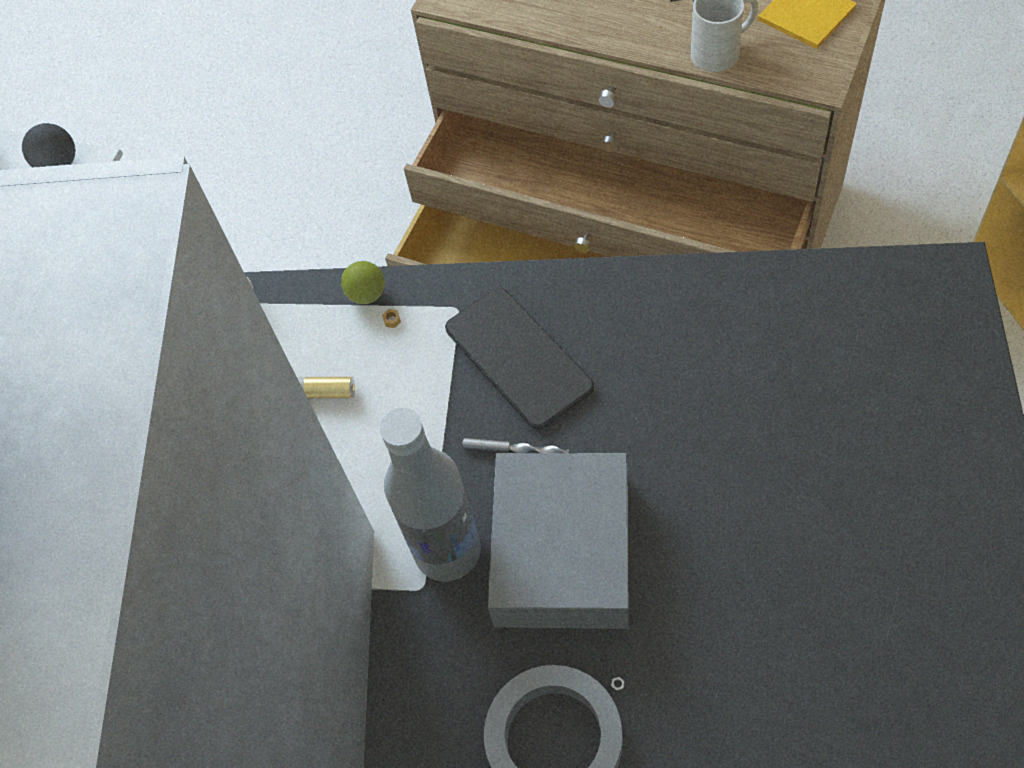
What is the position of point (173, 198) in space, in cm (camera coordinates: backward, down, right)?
(-60.9, -9.6, -17.5)

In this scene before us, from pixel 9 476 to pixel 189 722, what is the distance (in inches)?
5.74

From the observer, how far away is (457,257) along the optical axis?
2076mm

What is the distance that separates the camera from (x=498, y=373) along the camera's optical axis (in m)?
1.108

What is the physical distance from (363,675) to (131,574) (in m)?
0.483

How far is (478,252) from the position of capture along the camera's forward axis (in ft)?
6.816

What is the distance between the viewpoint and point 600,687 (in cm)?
93.7

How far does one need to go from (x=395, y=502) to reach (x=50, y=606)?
412 millimetres

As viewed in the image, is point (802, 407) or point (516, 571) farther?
point (802, 407)

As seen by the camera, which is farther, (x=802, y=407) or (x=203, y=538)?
(x=802, y=407)

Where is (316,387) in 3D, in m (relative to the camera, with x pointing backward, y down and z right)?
(-1.106, 0.003, -0.184)

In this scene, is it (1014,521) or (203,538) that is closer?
(203,538)

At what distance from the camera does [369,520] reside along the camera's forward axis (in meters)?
1.054

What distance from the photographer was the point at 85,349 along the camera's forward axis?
0.566 metres

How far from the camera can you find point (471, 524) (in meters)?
0.974

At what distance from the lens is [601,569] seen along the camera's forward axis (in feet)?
3.144

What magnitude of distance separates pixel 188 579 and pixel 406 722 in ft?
1.409

